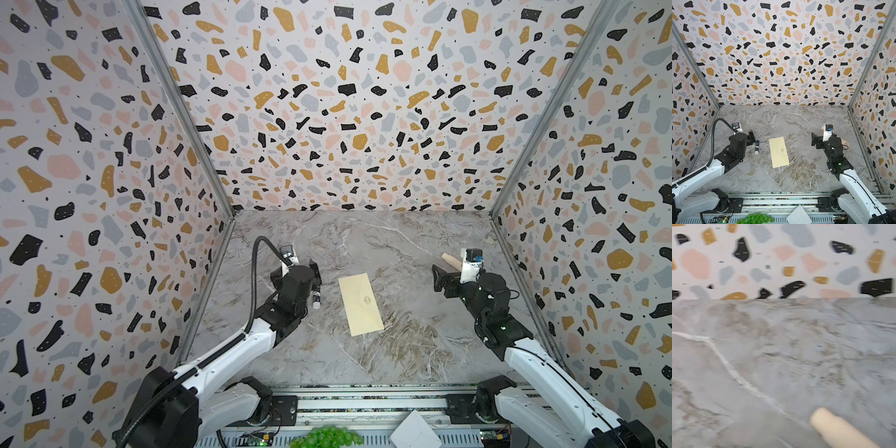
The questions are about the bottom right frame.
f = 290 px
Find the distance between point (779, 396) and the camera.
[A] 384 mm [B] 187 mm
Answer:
A
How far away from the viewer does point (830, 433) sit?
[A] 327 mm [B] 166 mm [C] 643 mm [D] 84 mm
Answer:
A
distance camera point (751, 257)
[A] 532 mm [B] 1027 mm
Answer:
A
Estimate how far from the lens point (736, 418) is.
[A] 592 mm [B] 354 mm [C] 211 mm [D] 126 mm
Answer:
B
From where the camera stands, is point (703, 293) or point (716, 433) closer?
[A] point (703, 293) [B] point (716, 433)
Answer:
B
